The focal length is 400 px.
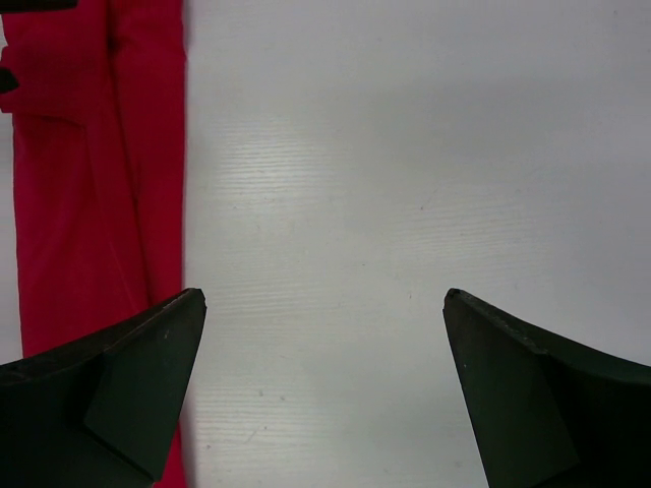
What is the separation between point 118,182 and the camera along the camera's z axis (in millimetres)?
323

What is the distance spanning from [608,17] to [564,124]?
0.298 ft

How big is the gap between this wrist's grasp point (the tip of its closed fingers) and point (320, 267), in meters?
0.166

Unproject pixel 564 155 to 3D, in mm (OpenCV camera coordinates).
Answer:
(186, -67, 305)

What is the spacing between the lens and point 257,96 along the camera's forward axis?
12.84 inches

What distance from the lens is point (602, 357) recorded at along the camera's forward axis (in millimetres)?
81

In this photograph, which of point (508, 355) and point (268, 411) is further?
point (268, 411)

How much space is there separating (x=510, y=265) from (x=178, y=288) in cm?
25.8

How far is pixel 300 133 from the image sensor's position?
32.2cm

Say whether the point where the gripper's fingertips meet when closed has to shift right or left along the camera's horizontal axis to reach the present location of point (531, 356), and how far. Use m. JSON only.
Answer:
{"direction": "right", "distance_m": 0.045}

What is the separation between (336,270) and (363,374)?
0.082 meters

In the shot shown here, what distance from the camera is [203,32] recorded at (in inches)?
13.09

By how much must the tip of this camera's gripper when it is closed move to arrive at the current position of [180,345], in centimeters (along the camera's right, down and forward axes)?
(-4.5, 1.2, -2.3)

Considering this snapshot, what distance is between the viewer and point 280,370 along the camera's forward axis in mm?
313

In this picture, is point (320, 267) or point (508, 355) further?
point (320, 267)

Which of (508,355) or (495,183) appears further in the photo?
(495,183)

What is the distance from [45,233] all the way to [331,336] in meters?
0.250

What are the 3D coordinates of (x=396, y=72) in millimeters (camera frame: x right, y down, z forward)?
(59, -136, 319)

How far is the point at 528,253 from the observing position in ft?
0.994

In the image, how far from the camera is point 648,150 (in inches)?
11.82

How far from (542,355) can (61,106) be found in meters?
0.379

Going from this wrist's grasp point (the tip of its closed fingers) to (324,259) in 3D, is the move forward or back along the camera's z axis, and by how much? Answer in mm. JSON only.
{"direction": "forward", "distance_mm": 166}

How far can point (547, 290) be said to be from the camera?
30.0cm

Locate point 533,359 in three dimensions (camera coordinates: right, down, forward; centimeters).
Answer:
(4.5, 2.5, 8.4)

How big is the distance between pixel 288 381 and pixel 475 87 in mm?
273
